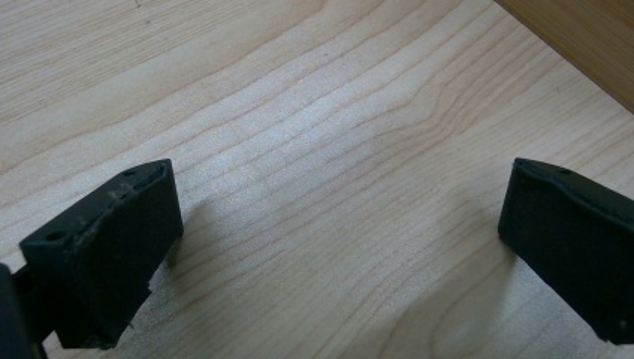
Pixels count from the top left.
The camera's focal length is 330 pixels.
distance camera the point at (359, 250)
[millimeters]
Somewhere near 93 millimeters.
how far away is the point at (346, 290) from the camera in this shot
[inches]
I'd say 3.5 inches.
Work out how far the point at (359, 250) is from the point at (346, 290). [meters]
Roughly 0.012 meters in a straight line.
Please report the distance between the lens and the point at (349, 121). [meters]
Estimated at 0.109 meters.
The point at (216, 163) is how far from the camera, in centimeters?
Depth: 10.3 centimeters.
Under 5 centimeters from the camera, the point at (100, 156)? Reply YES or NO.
NO
